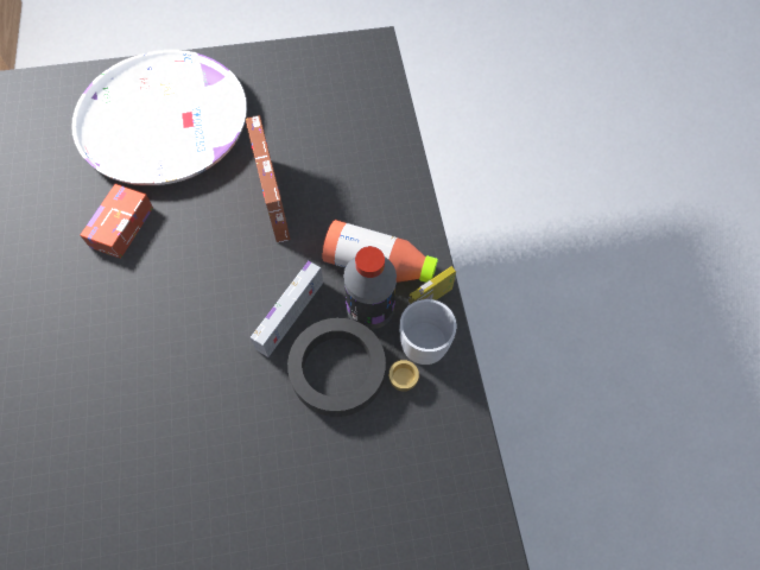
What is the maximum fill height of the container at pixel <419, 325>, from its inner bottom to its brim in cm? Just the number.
5.0

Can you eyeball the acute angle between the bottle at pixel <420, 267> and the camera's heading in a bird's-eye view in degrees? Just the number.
73

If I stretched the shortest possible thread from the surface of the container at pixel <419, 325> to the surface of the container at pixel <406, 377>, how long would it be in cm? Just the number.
0.5

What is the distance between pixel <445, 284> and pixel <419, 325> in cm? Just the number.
5.7

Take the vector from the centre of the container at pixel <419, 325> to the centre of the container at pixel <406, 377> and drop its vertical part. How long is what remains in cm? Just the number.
5.0

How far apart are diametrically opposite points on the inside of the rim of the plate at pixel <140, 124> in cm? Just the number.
22.0

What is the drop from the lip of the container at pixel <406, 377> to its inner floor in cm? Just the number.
1.3

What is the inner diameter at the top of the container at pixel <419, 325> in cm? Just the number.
5.5

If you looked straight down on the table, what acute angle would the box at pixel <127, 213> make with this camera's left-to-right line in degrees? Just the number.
69

